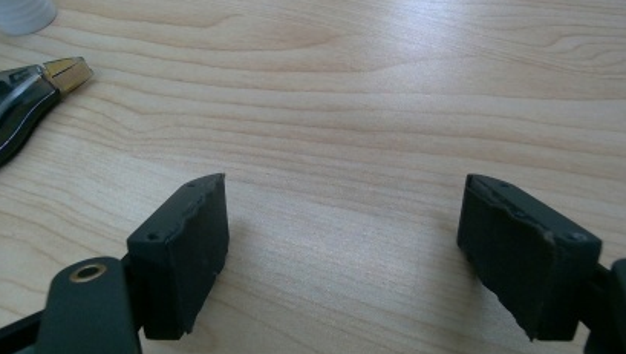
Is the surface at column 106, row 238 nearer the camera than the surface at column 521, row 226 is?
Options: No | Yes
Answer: No
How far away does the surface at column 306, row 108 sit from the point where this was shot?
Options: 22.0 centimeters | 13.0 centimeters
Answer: 13.0 centimeters
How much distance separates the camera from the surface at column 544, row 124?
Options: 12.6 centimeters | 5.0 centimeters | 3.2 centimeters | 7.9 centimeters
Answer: 12.6 centimeters
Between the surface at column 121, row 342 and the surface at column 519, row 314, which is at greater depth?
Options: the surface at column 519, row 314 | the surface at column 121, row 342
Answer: the surface at column 519, row 314
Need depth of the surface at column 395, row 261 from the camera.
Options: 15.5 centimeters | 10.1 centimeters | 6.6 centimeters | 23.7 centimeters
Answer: 10.1 centimeters
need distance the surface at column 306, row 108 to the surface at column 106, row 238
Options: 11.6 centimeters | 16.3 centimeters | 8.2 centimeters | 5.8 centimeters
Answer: 8.2 centimeters
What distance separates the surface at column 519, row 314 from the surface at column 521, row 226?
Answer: 1.9 centimeters
